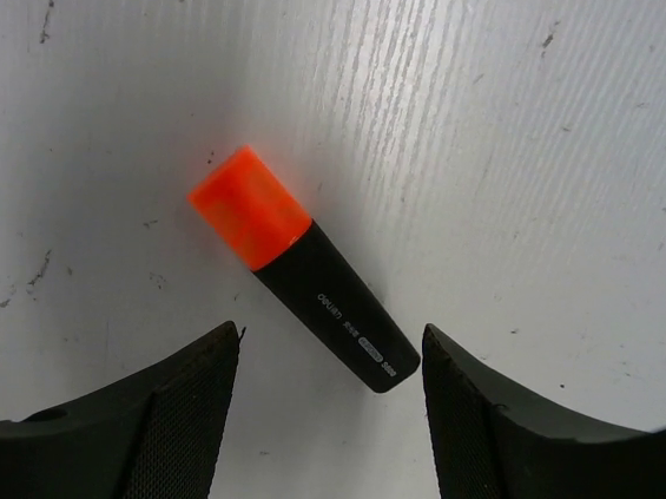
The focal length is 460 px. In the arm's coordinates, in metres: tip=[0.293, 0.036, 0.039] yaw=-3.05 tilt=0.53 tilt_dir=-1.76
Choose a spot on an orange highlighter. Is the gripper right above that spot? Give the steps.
Orange highlighter: pixel (305, 269)
Spot straight below the gripper: (322, 313)
Gap right in the image ≈ -0.006 m
Gap up in the image ≈ 0.017 m
Image right, in the arm's axes = (cos(yaw), sin(yaw)) = (cos(-3.05), sin(-3.05)) = (-0.996, -0.091)
Image up, in the arm's axes = (-sin(yaw), cos(yaw)) = (0.091, -0.996)
Move = gap right * image right + gap up * image up = -0.006 * (-0.996, -0.091) + 0.017 * (0.091, -0.996) = (0.008, -0.016) m
New position = tip + move = (0.293, 0.036) + (0.008, -0.016) = (0.301, 0.020) m
Length of the move = sqrt(0.008^2 + (-0.016)^2) = 0.018 m
Lined up (within 0.02 m)? 0.018 < 0.02, so yes
